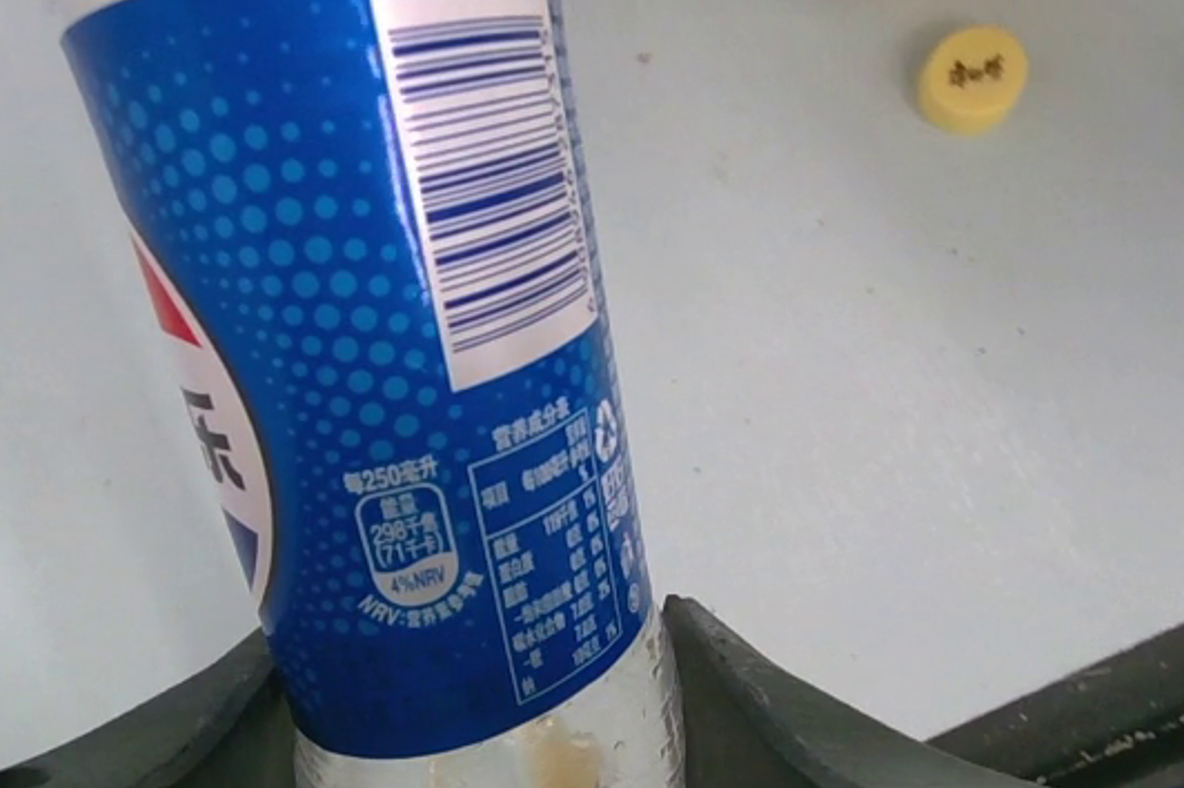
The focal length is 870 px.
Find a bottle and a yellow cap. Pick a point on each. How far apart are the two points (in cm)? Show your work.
Bottle: at (341, 156), depth ~ 7.8 cm
Yellow cap: at (975, 74), depth ~ 27.6 cm
Gap across the image ~ 19.8 cm
Depth gap = 27.6 - 7.8 = 19.8 cm
Distance = sqrt(gap across the image**2 + depth gap**2) = sqrt(19.8**2 + 19.8**2) = 28.0 cm
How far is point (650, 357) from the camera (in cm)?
30.3
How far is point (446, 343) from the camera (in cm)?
8.7
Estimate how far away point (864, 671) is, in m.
0.282
